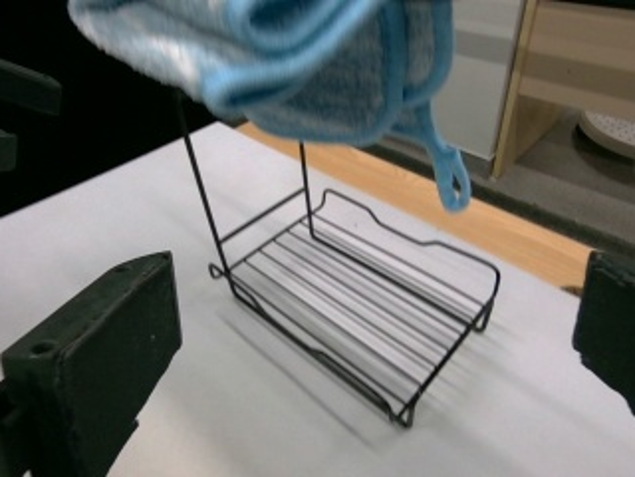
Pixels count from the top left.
depth reading for the blue cloth located at (284, 60) (millimeters) = 134
closer: pixel (512, 428) or pixel (570, 158) = pixel (512, 428)
excess range of pixel (92, 269) relative to pixel (274, 380) (millimeters) = 116
camera-to-pixel (129, 245) distance (millimeters) = 475
depth of pixel (254, 291) (millimeters) = 407
